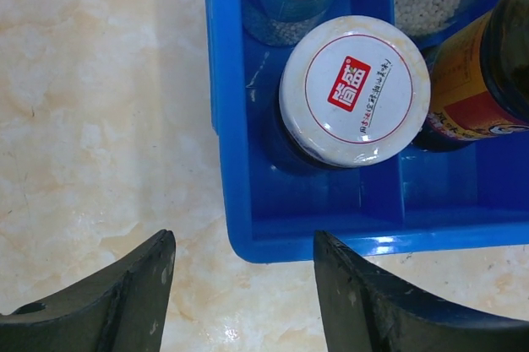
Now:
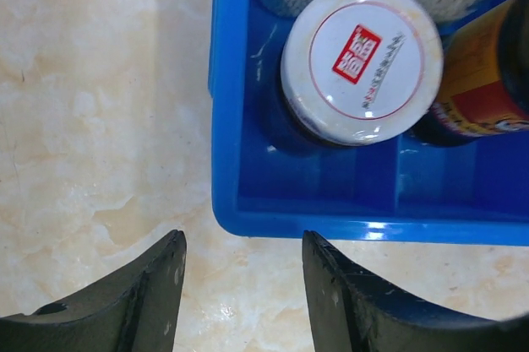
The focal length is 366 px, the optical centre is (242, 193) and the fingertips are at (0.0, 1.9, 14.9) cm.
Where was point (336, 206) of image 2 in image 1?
[345, 223]
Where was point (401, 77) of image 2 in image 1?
[393, 99]
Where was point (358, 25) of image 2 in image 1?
[347, 57]
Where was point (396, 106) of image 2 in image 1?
[392, 127]
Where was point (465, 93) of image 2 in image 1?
[456, 103]
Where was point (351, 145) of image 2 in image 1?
[353, 167]
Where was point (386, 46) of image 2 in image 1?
[375, 72]
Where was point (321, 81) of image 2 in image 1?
[319, 112]
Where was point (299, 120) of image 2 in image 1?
[302, 148]
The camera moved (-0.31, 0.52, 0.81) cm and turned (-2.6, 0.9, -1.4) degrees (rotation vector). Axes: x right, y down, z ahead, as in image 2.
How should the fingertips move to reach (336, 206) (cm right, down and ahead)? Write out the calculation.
Match in image 1: (345, 223)
Lens distortion: small
Corrected for the turn = (345, 223) rotated by (2.6, -0.9, 1.4) degrees = (338, 209)
Disparity in y = 209 - 206 = 3 px, too small to triangulate
Depth ≈ 21.5 cm
Right of the camera = (x - centre x) * depth / focal length = (336 - 242) * 21.5 / 366 = 5.5 cm
Down from the camera = (y - centre y) * depth / focal length = (206 - 193) * 21.5 / 366 = 0.8 cm
From the fingertips = (right, down, depth) - fingertips = (5.5, 0.8, 21.5) - (0.0, 1.9, 14.9) = (5.5, -1.1, 6.6) cm
Between the fingers? no
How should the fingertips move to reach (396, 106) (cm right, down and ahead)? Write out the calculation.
Match in image 1: (392, 127)
Lens distortion: small
Corrected for the turn = (392, 127) rotated by (2.6, -0.9, 1.4) degrees = (388, 114)
Disparity in x = 388 - 396 = -8 px, too small to triangulate
Depth ≈ 14.0 cm
Right of the camera = (x - centre x) * depth / focal length = (396 - 242) * 14.0 / 366 = 5.9 cm
Down from the camera = (y - centre y) * depth / focal length = (106 - 193) * 14.0 / 366 = -3.3 cm
From the fingertips = (right, down, depth) - fingertips = (5.9, -3.3, 14.0) - (0.0, 1.9, 14.9) = (5.9, -5.2, -0.9) cm
Between the fingers? no
